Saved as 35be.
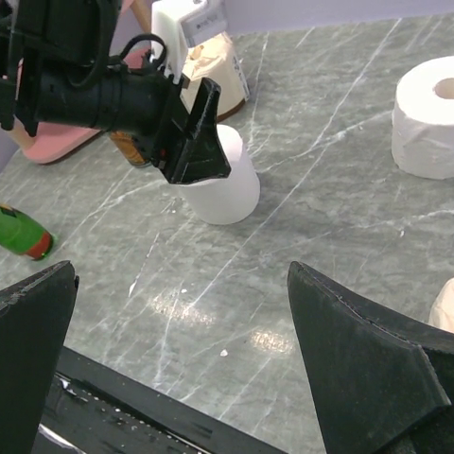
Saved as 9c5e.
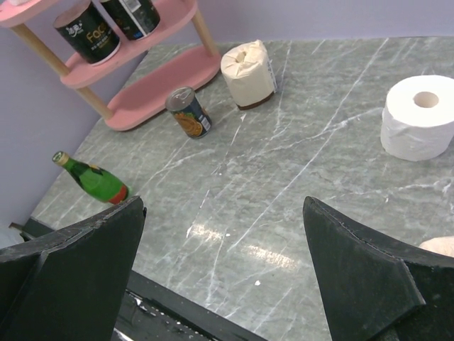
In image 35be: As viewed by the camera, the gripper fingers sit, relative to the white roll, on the left.
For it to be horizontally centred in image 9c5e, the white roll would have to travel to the left.
